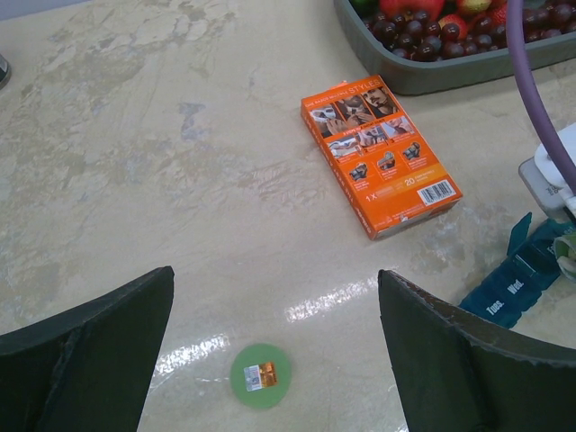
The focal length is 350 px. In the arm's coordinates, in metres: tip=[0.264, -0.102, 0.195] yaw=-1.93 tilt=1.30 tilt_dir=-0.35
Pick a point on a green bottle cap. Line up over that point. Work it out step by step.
Green bottle cap: at (261, 373)
Where the gripper would land: (287, 336)
Offset right in the picture ≈ -0.021 m
Offset up in the picture ≈ -0.032 m
Picture right, in the arm's axes = (cos(yaw), sin(yaw)) = (cos(-1.93), sin(-1.93)) = (-0.352, -0.936)
Picture up, in the arm's axes = (-sin(yaw), cos(yaw)) = (0.936, -0.352)
Move = offset right × picture right + offset up × picture up = -0.021 × (-0.352, -0.936) + (-0.032) × (0.936, -0.352) = (-0.023, 0.031) m
Goal = tip + move = (0.264, -0.102) + (-0.023, 0.031) = (0.241, -0.071) m
Distance to move = √((-0.023)² + 0.031²) = 0.039 m
Lined up before the move (within 0.02 m)? 0.039 ≥ 0.02, so no
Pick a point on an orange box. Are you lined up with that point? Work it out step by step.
Orange box: at (394, 182)
Where the gripper would land: (287, 336)
Offset right in the picture ≈ 0.106 m
Offset up in the picture ≈ 0.142 m
Picture right, in the arm's axes = (cos(yaw), sin(yaw)) = (cos(-1.93), sin(-1.93)) = (-0.352, -0.936)
Picture up, in the arm's axes = (-sin(yaw), cos(yaw)) = (0.936, -0.352)
Move = offset right × picture right + offset up × picture up = 0.106 × (-0.352, -0.936) + 0.142 × (0.936, -0.352) = (0.096, -0.149) m
Goal = tip + move = (0.264, -0.102) + (0.096, -0.149) = (0.360, -0.251) m
Distance to move = √(0.096² + (-0.149)²) = 0.177 m
Lined up (within 0.02 m)? 0.177 ≥ 0.02, so no
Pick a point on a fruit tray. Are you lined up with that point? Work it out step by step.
Fruit tray: at (409, 76)
Where the gripper would land: (287, 336)
Offset right in the picture ≈ 0.132 m
Offset up in the picture ≈ 0.263 m
Picture right, in the arm's axes = (cos(yaw), sin(yaw)) = (cos(-1.93), sin(-1.93)) = (-0.352, -0.936)
Picture up, in the arm's axes = (-sin(yaw), cos(yaw)) = (0.936, -0.352)
Move = offset right × picture right + offset up × picture up = 0.132 × (-0.352, -0.936) + 0.263 × (0.936, -0.352) = (0.200, -0.216) m
Goal = tip + move = (0.264, -0.102) + (0.200, -0.216) = (0.464, -0.318) m
Distance to move = √(0.200² + (-0.216)²) = 0.294 m
Lined up (within 0.02 m)? 0.294 ≥ 0.02, so no
